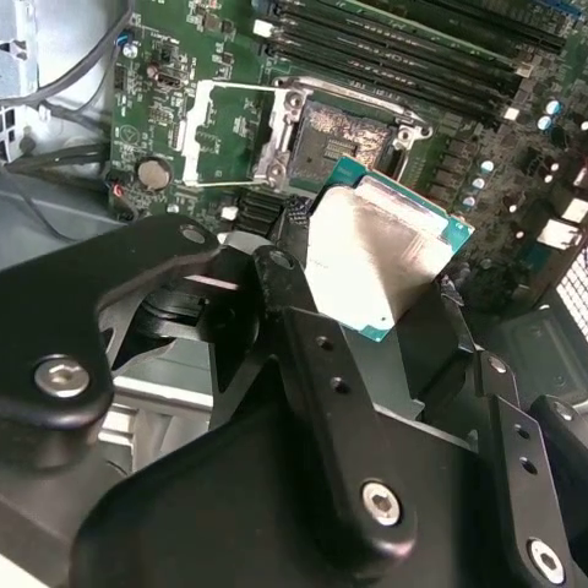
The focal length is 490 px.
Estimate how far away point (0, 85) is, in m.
0.215
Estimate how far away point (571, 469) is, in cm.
9.9
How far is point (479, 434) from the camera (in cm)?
9.4
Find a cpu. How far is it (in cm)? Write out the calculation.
Pixel: (376, 250)
Edges: (309, 218), (424, 284)
Apparent size = sqrt((424 - 309)**2 + (284 - 218)**2) = 133 px
True size ~ 4.0 cm
Depth = focal length * true size / apparent size = 490 * 4.0 / 133 = 14.7 cm
